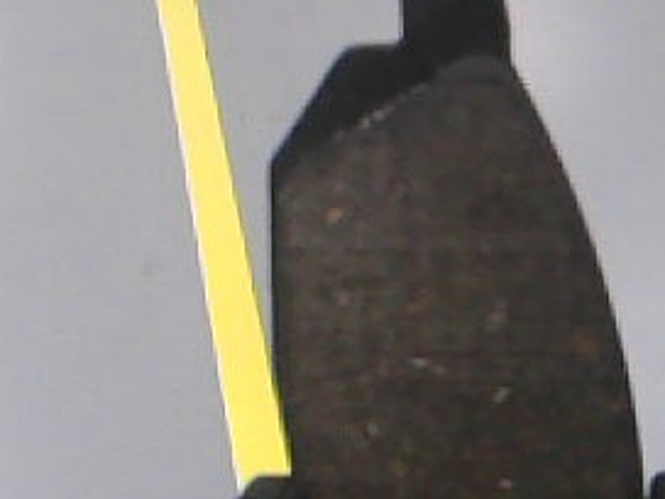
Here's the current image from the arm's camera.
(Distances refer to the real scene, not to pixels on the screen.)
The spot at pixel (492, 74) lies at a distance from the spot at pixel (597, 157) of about 161.1 centimetres.
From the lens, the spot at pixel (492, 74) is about 14.0 centimetres away.
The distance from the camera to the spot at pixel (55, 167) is 157.6 centimetres.
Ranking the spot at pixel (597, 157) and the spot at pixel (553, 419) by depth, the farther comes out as the spot at pixel (597, 157).
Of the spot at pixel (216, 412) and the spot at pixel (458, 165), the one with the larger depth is the spot at pixel (216, 412).
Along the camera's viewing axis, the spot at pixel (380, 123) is 13.8 centimetres out.
